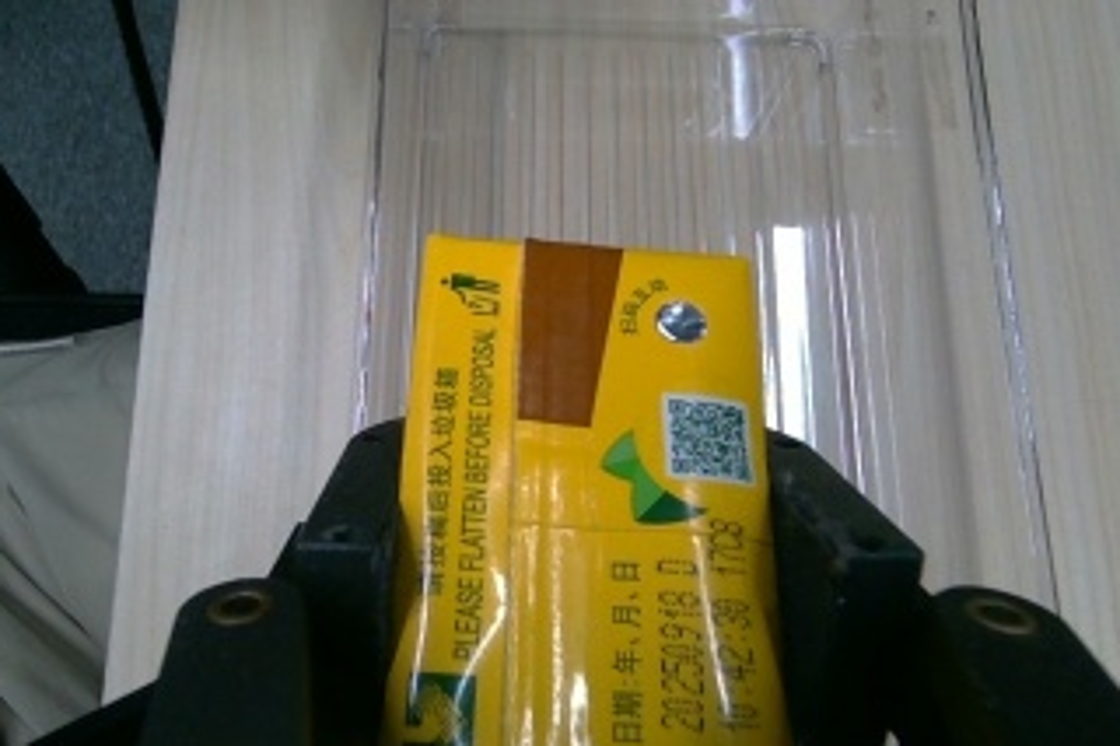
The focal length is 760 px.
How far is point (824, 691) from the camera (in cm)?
7.5
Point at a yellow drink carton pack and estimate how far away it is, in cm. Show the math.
Location: (586, 705)
Opposite edges: (404, 531), (768, 545)
Span in pixels = √((768 − 404)² + (545 − 531)²) = 364 px
Physical span ≈ 4.0 cm
Depth = focal length × physical span / span in pixels = 760 × 4.0 / 364 = 8.4 cm
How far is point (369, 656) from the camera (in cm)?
7.7
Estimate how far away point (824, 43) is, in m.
0.285
